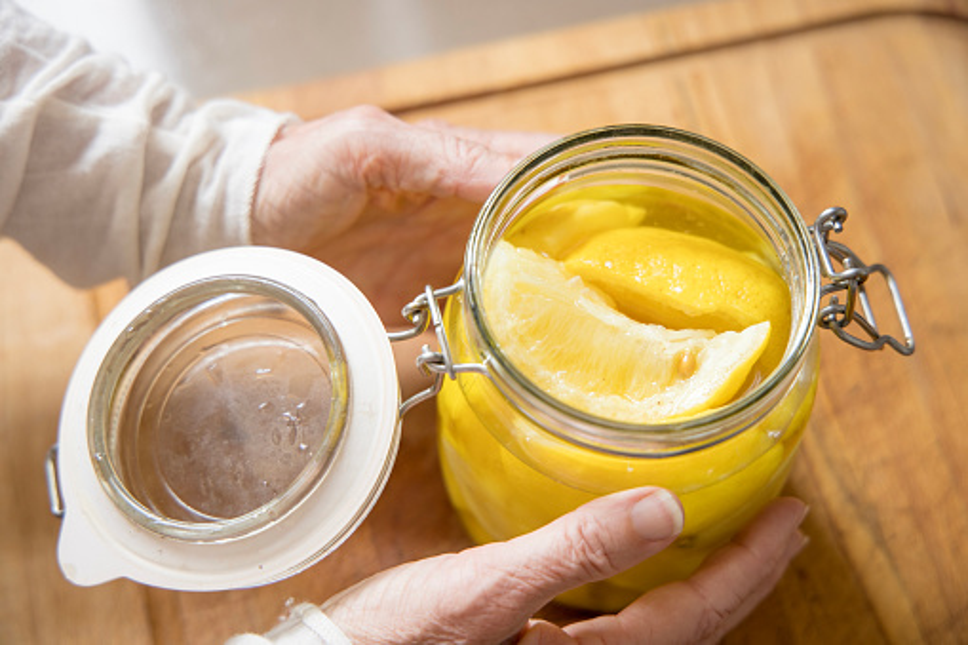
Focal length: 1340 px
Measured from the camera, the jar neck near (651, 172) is 0.40 m away.
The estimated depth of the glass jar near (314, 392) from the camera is 0.38 m.
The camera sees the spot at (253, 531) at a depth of 0.36 m.
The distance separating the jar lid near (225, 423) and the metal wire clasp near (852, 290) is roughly 0.18 m.
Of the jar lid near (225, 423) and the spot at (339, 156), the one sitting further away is the spot at (339, 156).
